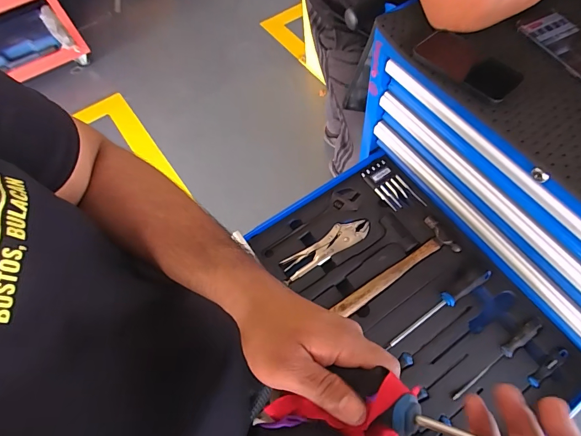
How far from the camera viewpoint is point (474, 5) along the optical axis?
0.488 meters

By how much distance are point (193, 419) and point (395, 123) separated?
60.3 centimetres

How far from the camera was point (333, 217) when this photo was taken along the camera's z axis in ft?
2.564

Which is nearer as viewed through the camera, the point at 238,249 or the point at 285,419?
the point at 285,419

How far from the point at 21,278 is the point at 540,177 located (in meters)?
0.535

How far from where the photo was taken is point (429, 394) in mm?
604

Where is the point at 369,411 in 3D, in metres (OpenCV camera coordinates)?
(0.053, 0.129, 0.236)

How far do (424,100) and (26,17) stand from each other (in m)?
2.223

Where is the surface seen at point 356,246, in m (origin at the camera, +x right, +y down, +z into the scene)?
(0.138, 0.060, 0.741)

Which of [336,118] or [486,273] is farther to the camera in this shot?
[336,118]

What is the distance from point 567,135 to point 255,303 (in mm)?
459

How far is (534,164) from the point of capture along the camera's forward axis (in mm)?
445

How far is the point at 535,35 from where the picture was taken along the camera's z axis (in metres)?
0.530

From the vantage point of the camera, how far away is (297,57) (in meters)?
1.991

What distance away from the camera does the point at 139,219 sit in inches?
13.42

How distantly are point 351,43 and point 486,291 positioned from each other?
0.628 meters

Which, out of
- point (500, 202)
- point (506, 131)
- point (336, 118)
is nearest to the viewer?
point (506, 131)

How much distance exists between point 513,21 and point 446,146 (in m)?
0.213

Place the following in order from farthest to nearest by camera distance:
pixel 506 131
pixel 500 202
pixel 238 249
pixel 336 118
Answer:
pixel 336 118 > pixel 500 202 > pixel 506 131 > pixel 238 249

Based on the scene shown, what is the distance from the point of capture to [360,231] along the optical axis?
2.497ft

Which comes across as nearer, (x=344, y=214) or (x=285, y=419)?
(x=285, y=419)

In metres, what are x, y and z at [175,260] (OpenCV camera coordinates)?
(-0.099, 0.037, 0.323)

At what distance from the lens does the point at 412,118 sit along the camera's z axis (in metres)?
0.654
